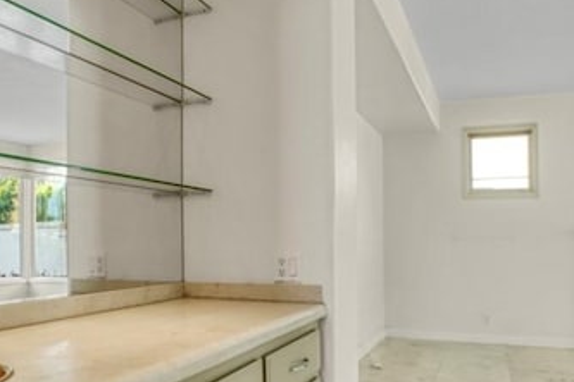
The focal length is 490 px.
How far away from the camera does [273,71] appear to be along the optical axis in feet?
6.85

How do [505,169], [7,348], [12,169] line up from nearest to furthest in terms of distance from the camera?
1. [7,348]
2. [12,169]
3. [505,169]

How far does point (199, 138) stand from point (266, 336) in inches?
43.6

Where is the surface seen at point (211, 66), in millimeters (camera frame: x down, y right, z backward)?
(-526, -316, -2234)

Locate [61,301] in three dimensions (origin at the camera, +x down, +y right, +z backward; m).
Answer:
(0.38, -0.75, -1.68)

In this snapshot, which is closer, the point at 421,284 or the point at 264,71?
the point at 264,71

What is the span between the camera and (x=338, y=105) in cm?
203

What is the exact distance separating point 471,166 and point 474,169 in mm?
60

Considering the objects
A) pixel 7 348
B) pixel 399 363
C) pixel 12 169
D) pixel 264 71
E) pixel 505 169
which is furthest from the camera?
pixel 505 169

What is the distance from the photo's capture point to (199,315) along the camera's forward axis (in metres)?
1.63

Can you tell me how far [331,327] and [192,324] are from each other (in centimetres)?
61

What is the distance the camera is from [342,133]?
208cm

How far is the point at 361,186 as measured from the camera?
4.95 m

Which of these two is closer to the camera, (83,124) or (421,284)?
(83,124)

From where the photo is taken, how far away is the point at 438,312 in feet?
17.7

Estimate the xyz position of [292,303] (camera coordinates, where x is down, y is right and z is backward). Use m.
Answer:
(0.45, 0.03, -1.89)

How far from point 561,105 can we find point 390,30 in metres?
3.17

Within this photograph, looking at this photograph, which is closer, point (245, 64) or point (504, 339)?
point (245, 64)

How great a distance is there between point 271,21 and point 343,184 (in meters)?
0.73

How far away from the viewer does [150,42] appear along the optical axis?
2.26 meters

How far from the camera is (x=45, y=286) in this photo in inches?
66.0

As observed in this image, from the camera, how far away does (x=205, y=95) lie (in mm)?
2213

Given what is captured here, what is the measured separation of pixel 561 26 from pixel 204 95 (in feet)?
9.18
